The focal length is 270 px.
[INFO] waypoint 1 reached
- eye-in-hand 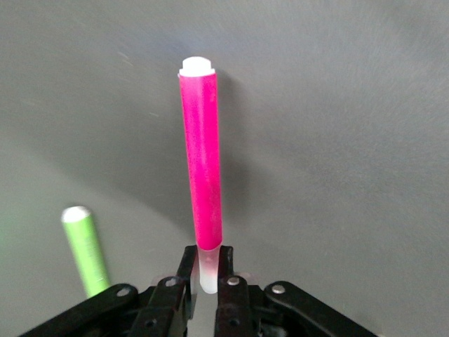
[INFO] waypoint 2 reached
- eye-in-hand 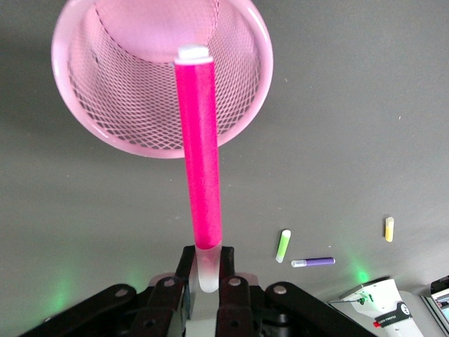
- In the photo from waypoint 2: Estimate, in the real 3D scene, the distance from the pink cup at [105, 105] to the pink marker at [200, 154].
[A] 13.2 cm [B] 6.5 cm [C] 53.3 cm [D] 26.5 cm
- B
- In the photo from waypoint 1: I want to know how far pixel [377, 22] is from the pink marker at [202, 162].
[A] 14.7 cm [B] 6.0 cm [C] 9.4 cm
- C
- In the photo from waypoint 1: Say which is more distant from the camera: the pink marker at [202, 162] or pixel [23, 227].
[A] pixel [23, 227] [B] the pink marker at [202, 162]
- A
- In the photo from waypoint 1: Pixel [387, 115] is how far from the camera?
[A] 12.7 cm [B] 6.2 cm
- A
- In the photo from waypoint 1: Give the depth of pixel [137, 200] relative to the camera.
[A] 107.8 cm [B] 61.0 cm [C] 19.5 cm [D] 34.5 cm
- C
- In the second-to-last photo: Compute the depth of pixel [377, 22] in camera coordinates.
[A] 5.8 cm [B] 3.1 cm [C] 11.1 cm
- C
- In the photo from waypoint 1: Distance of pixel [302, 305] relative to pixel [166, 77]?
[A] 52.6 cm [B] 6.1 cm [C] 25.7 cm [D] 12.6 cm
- D
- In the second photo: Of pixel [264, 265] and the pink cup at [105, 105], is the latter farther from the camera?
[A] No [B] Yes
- A
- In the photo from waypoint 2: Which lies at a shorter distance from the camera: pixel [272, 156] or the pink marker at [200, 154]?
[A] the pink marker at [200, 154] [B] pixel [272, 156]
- A
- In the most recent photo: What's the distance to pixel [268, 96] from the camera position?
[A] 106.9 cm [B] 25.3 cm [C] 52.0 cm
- B
